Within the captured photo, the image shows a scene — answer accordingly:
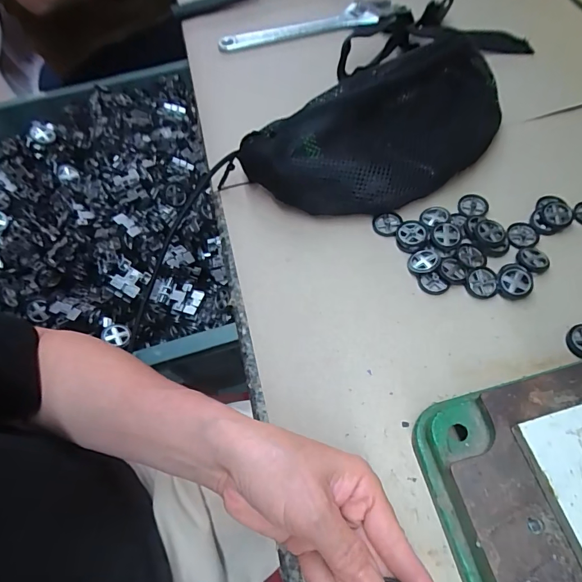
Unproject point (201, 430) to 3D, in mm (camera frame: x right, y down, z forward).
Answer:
(-51, 82, 239)

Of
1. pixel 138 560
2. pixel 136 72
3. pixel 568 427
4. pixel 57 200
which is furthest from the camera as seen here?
pixel 136 72

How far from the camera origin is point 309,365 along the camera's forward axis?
0.315 meters

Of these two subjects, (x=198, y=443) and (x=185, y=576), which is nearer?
(x=198, y=443)

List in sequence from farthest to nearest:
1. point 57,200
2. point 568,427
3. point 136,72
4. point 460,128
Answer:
point 136,72, point 57,200, point 460,128, point 568,427

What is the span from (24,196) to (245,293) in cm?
39.7

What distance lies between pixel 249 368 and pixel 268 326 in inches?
1.61

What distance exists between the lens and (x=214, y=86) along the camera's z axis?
65.9cm

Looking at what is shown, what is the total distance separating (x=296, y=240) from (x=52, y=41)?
0.655 metres

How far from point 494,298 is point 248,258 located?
0.217 m

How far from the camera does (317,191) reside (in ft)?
1.223

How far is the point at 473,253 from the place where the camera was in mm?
340

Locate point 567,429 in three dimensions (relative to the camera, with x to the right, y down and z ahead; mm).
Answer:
(157, 79, 213)

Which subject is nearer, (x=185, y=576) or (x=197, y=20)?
(x=185, y=576)

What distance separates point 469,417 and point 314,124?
0.269 m

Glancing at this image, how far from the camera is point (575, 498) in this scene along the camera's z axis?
0.636 feet

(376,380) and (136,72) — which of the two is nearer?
(376,380)

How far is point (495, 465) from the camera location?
0.718ft

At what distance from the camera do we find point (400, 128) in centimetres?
37.1

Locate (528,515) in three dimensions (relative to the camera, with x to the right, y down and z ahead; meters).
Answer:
(0.130, 0.123, 0.203)

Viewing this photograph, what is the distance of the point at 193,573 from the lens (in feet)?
1.182

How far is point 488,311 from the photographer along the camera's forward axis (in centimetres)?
31.6

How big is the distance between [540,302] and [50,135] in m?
0.610
